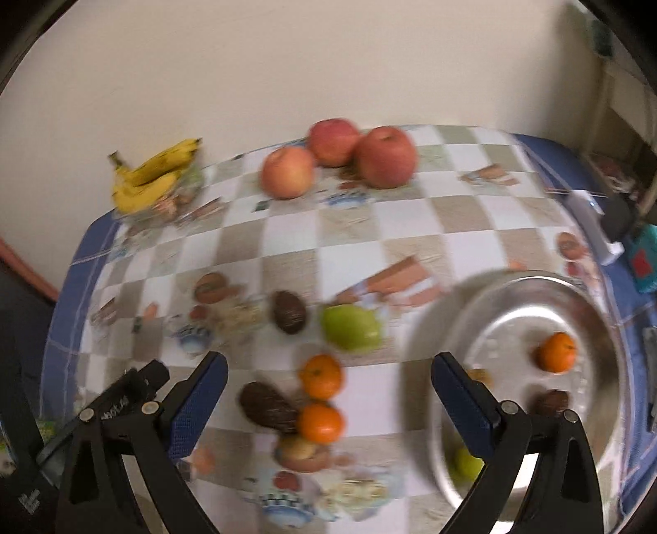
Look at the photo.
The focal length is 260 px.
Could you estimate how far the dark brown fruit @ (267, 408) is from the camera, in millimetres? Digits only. 174
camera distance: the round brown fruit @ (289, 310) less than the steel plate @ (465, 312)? No
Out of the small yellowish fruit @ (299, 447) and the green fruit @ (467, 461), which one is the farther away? small yellowish fruit
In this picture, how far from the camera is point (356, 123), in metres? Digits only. 0.389
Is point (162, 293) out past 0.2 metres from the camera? Yes
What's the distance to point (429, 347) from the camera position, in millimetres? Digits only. 203
